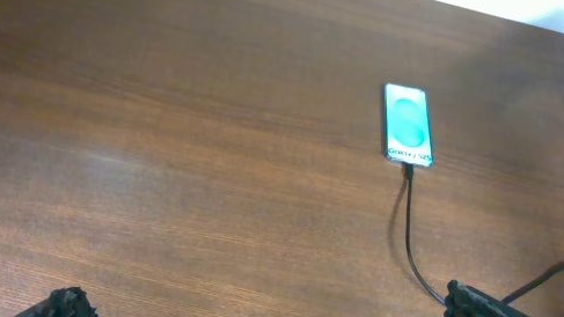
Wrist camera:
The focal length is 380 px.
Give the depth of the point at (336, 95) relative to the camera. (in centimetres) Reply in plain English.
The camera is separated from the point at (336, 95) by 59.3 cm.
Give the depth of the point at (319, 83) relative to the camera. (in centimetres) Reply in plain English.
The camera is separated from the point at (319, 83) by 60.0 cm.
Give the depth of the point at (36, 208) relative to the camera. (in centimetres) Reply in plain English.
The camera is separated from the point at (36, 208) by 41.3 cm.
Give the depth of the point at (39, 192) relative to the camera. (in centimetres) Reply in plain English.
The camera is separated from the point at (39, 192) by 42.3 cm.
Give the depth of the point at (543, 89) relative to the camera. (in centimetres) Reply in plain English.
The camera is separated from the point at (543, 89) by 70.1 cm.
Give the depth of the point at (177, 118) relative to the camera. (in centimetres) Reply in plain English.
The camera is separated from the point at (177, 118) by 51.3 cm.
